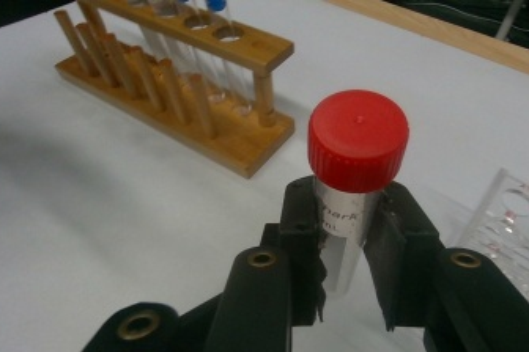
What's the depth to the red cap, in cm? No need to be exact. Write numbers in words.
Answer:
Six centimetres
Give me the width of the red cap, please. Give it in cm. No need to be exact. Write numbers in words.
Answer:
Two centimetres
